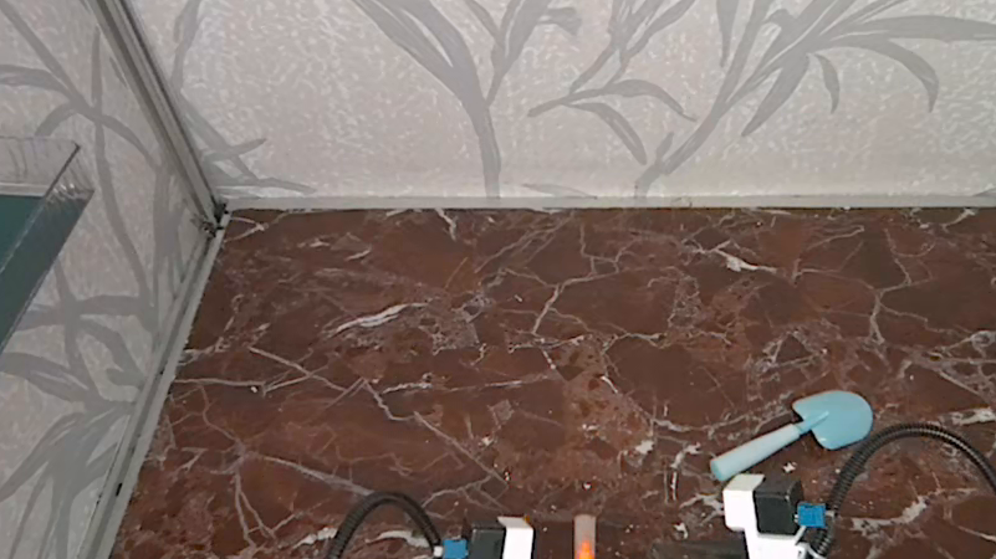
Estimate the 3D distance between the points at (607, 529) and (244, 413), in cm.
43.3
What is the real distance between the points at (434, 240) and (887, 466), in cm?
62.9
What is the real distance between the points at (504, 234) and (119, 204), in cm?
45.8
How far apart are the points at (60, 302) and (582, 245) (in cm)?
59.4
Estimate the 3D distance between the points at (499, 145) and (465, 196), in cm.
10.1
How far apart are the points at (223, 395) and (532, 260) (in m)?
0.403
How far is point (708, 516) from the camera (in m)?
0.955
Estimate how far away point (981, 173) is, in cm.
125.8
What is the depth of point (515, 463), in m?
0.993
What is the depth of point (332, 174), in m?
1.250
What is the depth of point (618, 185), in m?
1.266
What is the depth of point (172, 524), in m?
0.947
